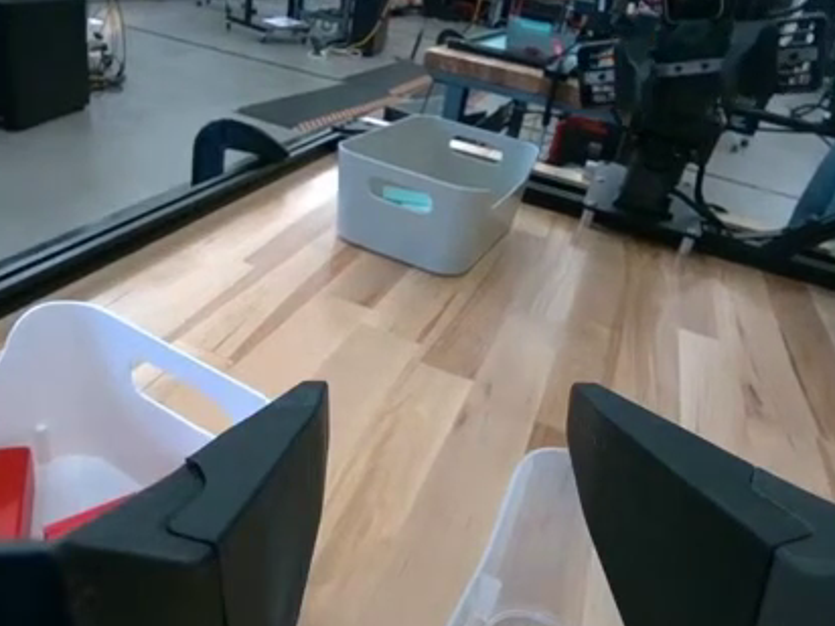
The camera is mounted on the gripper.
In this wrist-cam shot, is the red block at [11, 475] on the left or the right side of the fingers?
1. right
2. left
2.
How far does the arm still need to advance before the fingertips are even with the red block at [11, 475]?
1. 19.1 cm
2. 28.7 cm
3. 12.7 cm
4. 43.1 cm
3.
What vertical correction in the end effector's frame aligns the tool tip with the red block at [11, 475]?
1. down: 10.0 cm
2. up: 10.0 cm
1.
